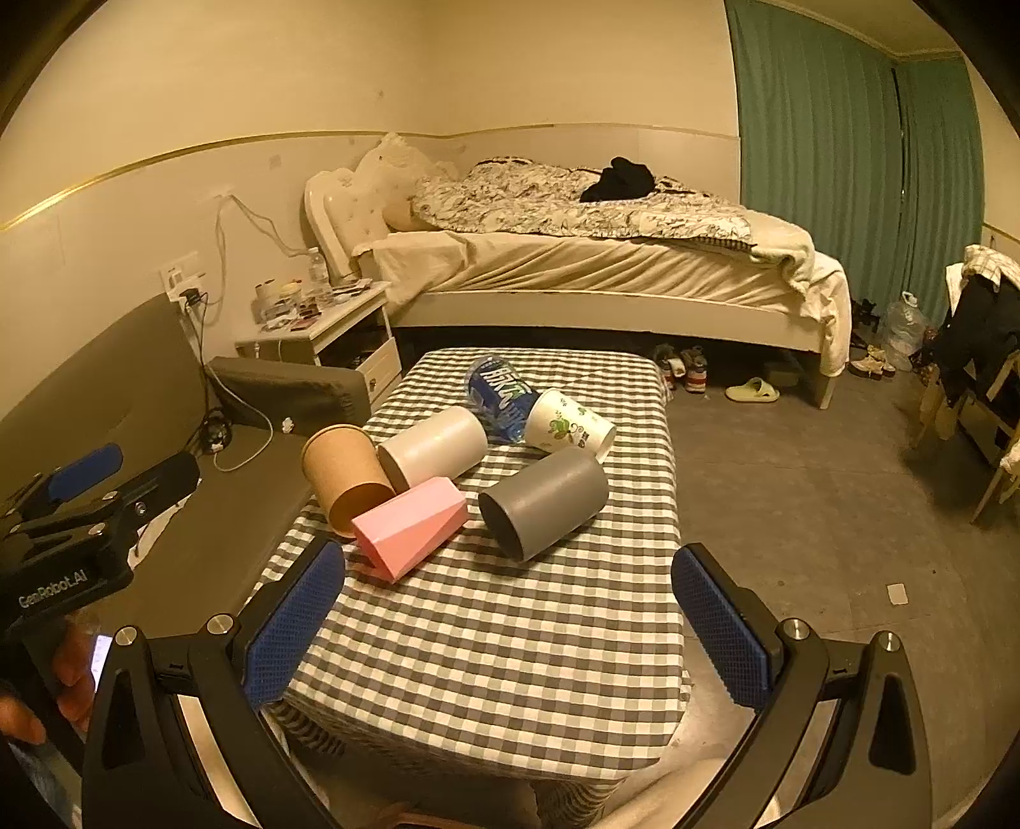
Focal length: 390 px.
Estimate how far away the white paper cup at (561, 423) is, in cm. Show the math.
Actual size ~ 9.0 cm
Opposite edges: (530, 412), (612, 442)
Apparent size = sqrt((612 - 530)**2 + (442 - 412)**2) = 87 px
Depth = focal length * actual size / apparent size = 390 * 9.0 / 87 = 40.3 cm
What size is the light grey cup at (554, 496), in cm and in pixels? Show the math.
Actual size ~ 11.6 cm
Opposite edges: (491, 533), (602, 469)
Apparent size = sqrt((602 - 491)**2 + (533 - 469)**2) = 128 px
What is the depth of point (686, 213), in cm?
118.7
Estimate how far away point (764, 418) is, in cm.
125.3
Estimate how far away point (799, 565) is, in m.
0.768
